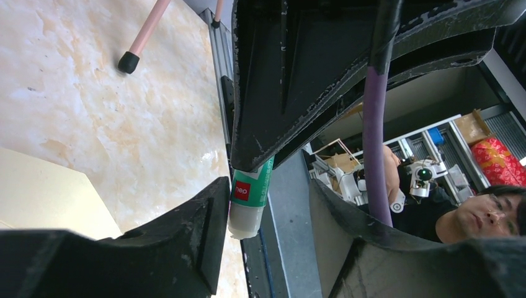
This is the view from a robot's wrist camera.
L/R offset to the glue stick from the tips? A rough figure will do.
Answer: 9 mm left
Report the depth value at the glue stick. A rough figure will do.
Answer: 136 mm
